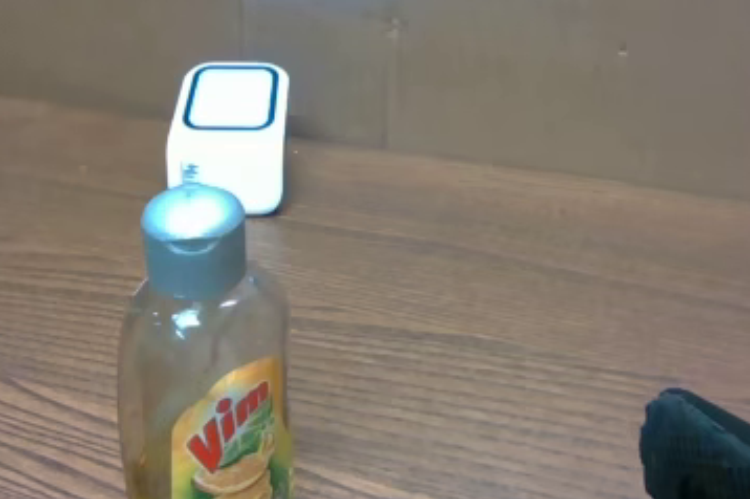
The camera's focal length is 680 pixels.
wrist view, how much up or down to line the jaws with the bottle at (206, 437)? (Unit: mm)
99 millimetres down.
What's the left-right separation from the fingertips to the bottle? (Unit: mm)
37 millimetres left.
For this image, determine the depth of the bottle. (Unit: mm)
220 millimetres.
